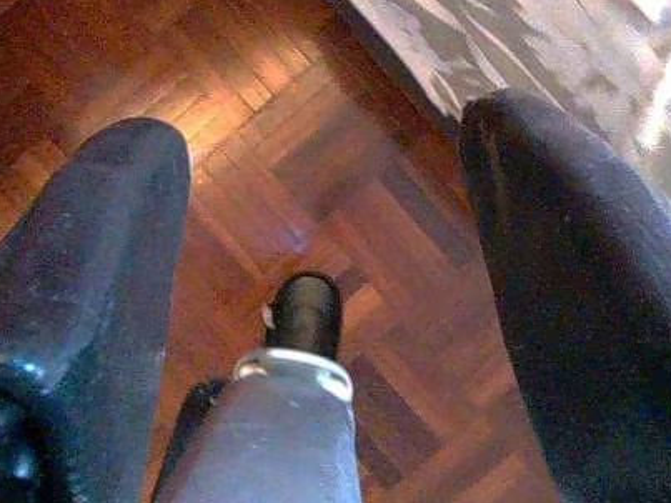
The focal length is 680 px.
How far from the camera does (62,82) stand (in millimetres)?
665

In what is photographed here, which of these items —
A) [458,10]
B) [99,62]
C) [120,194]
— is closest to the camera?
[120,194]

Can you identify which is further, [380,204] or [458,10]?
[380,204]

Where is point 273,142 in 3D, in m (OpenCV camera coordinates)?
(-0.065, -0.112, 0.670)

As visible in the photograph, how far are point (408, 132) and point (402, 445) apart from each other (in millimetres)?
320

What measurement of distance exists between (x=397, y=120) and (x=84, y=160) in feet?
2.00

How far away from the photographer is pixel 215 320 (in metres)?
0.69

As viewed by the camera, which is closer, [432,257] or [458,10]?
[458,10]

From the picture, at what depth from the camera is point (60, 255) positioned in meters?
0.06

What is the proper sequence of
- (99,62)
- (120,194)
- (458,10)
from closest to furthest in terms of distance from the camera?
1. (120,194)
2. (458,10)
3. (99,62)

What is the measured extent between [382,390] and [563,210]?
25.13 inches

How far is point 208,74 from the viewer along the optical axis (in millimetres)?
663

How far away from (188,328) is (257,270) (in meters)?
0.09

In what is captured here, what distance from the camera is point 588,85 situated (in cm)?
29.1

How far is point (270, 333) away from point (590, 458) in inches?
22.45

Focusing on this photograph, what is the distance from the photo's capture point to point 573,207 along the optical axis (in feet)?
0.23

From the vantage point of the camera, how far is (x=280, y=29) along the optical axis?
65.7 centimetres

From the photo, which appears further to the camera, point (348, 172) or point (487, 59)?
point (348, 172)

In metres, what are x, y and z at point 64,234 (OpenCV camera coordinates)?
(-0.026, -0.002, 0.063)

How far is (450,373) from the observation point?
0.69 meters

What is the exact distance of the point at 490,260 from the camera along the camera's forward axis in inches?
3.78

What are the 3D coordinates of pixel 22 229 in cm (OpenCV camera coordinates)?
(-3.1, -0.2, 6.5)

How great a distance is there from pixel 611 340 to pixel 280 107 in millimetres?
628
